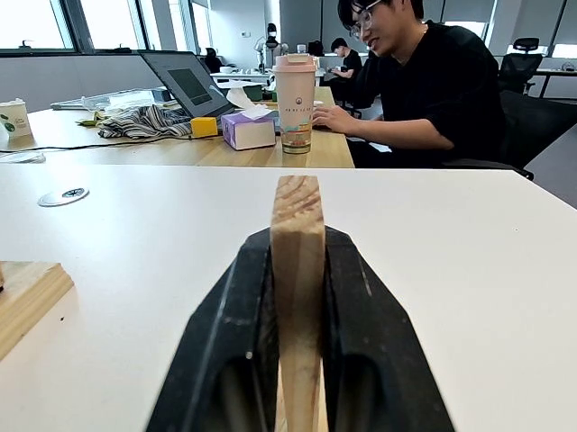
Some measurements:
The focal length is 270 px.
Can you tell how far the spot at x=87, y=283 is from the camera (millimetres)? Maybe 222 millimetres.
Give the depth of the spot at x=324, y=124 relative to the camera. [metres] Estimated at 0.802 metres.
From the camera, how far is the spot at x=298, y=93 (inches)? That's 21.3 inches.
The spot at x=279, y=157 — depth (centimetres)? 56.9 centimetres.
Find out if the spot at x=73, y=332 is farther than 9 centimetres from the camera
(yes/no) yes
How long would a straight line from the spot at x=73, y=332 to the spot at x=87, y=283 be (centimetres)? They're about 4.9 centimetres apart.
